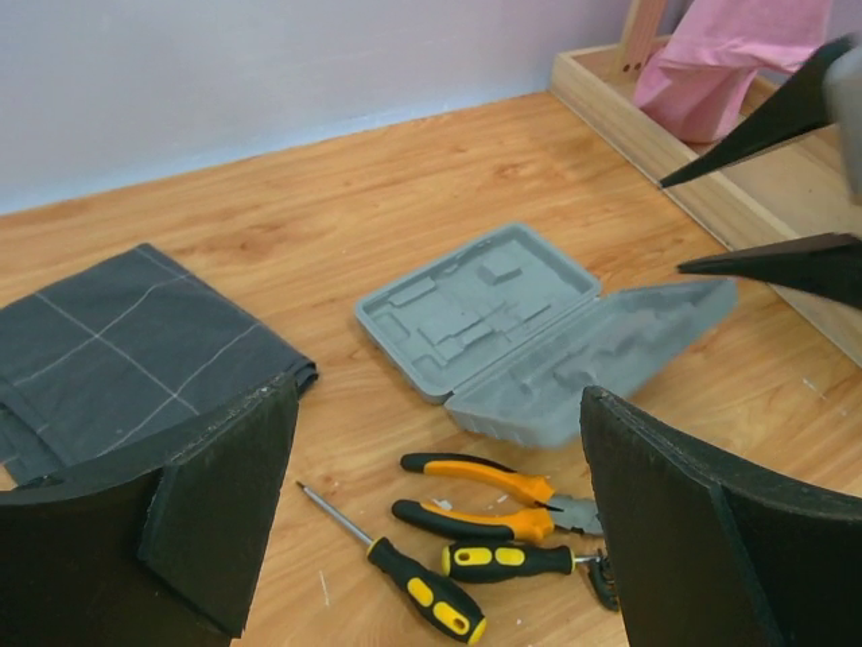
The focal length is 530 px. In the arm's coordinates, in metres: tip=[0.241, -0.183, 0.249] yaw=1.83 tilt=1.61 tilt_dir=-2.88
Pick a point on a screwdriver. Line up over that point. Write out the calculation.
Screwdriver: pixel (438, 599)
Spot straight below the gripper: (423, 602)
Error right in the image ≈ 0.009 m
Error up in the image ≈ 0.001 m
Image right, in the arm's axes = (cos(yaw), sin(yaw)) = (cos(1.83), sin(1.83)) = (-0.256, 0.967)
Image up, in the arm's axes = (-sin(yaw), cos(yaw)) = (-0.967, -0.256)
Move = error right * image right + error up * image up = 0.009 * (-0.256, 0.967) + 0.001 * (-0.967, -0.256) = (-0.003, 0.008) m
Target = tip + move = (0.241, -0.183) + (-0.003, 0.008) = (0.238, -0.175) m
Length of the move = sqrt((-0.003)^2 + 0.008^2) = 0.009 m
Lined up before the move (within 0.02 m)? 0.009 < 0.02, so yes
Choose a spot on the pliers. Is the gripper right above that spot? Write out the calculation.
Pliers: pixel (555, 511)
Spot straight below the gripper: (423, 602)
Error right in the image ≈ 0.086 m
Error up in the image ≈ 0.060 m
Image right, in the arm's axes = (cos(yaw), sin(yaw)) = (cos(1.83), sin(1.83)) = (-0.256, 0.967)
Image up, in the arm's axes = (-sin(yaw), cos(yaw)) = (-0.967, -0.256)
Move = error right * image right + error up * image up = 0.086 * (-0.256, 0.967) + 0.060 * (-0.967, -0.256) = (-0.080, 0.068) m
Target = tip + move = (0.241, -0.183) + (-0.080, 0.068) = (0.161, -0.115) m
Length of the move = sqrt((-0.080)^2 + 0.068^2) = 0.105 m
Lined up (within 0.02 m)? 0.105 >= 0.02, so no
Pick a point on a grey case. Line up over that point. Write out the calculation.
Grey case: pixel (501, 329)
Spot straight below the gripper: (423, 602)
Error right in the image ≈ 0.057 m
Error up in the image ≈ 0.218 m
Image right, in the arm's axes = (cos(yaw), sin(yaw)) = (cos(1.83), sin(1.83)) = (-0.256, 0.967)
Image up, in the arm's axes = (-sin(yaw), cos(yaw)) = (-0.967, -0.256)
Move = error right * image right + error up * image up = 0.057 * (-0.256, 0.967) + 0.218 * (-0.967, -0.256) = (-0.225, -0.001) m
Target = tip + move = (0.241, -0.183) + (-0.225, -0.001) = (0.016, -0.184) m
Length of the move = sqrt((-0.225)^2 + (-0.001)^2) = 0.225 m
Lined up before the move (within 0.02 m)? 0.225 >= 0.02, so no
